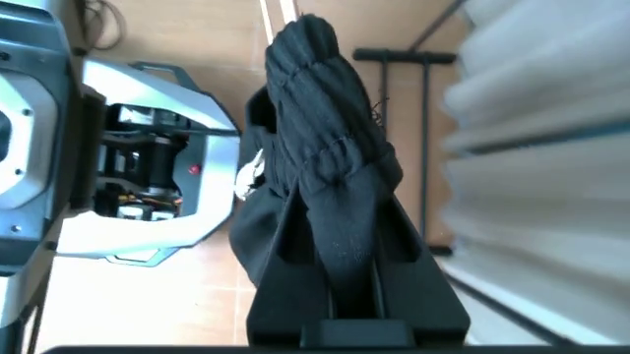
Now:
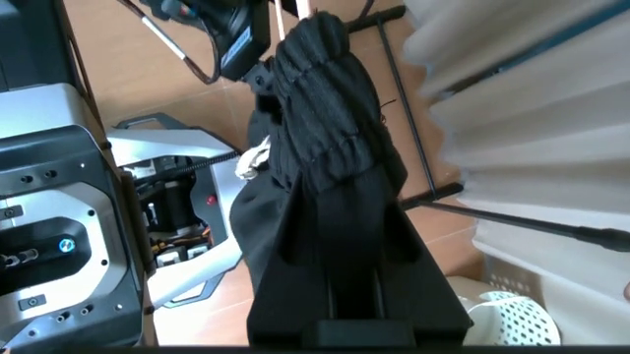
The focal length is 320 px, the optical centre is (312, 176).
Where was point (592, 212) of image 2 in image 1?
[580, 327]
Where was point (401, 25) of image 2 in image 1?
[447, 71]
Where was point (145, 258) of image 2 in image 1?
[80, 192]
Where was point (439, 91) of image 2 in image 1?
[462, 149]
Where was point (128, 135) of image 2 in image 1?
[140, 76]
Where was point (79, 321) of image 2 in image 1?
out of view
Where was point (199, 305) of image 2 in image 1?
[142, 271]
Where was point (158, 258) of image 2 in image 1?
[121, 208]
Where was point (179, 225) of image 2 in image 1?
[154, 184]
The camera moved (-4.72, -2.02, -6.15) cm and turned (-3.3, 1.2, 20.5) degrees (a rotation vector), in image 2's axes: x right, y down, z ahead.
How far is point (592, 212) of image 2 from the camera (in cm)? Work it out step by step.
In image 1: (580, 327)
Lens distortion: small
With the camera's turn undone = (580, 327) rotated by (3.3, -1.2, -20.5) degrees = (596, 205)
Disparity in y = 205 - 212 = -7 px, too small to triangulate
Depth by eye ≈ 70.7 cm
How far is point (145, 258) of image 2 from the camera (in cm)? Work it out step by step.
In image 1: (80, 192)
Lens distortion: small
With the camera's turn undone = (80, 192) rotated by (3.3, -1.2, -20.5) degrees = (89, 256)
Disparity in x = 89 - 145 = -56 px
Pixels from centre = 89 - 312 = -223 px
Depth = (focal length · move right - pixels from centre · move ahead) / disparity = (320 · (-4.72) - (-223) · (-6.15)) / (-56) = (-1510.4 - 1371.45) / (-56) = -2881.85 / (-56) = 51.5 cm
